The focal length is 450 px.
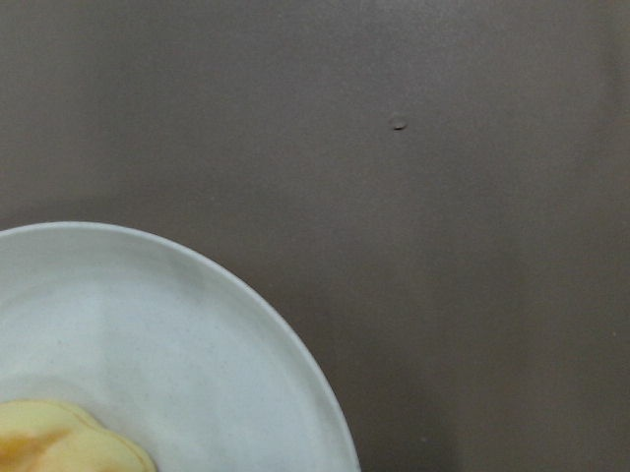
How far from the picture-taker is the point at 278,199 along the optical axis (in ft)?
0.564

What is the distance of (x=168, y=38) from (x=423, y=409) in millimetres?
170

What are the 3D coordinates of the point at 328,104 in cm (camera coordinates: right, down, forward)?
(0.5, -4.9, 17.0)

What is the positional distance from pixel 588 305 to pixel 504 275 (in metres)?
0.031

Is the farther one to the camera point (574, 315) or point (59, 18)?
point (59, 18)

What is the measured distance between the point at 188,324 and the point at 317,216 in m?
0.061

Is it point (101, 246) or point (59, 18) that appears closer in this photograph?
point (101, 246)

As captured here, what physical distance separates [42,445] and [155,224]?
0.087 meters

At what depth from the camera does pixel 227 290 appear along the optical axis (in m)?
0.159

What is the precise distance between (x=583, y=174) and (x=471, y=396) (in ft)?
0.292

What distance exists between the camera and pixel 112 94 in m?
0.179

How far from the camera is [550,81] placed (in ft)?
0.534

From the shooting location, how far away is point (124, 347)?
16.8cm

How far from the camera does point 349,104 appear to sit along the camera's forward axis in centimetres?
17.0

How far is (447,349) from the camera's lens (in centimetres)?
16.5

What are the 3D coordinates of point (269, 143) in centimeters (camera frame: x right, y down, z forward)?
(-1.8, -3.5, 17.2)

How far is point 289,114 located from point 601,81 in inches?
4.42

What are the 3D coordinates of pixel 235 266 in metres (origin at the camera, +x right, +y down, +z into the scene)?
(-0.031, 0.012, 0.173)

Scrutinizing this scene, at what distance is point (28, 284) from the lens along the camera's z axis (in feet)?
0.545

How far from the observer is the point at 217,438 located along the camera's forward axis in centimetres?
16.5
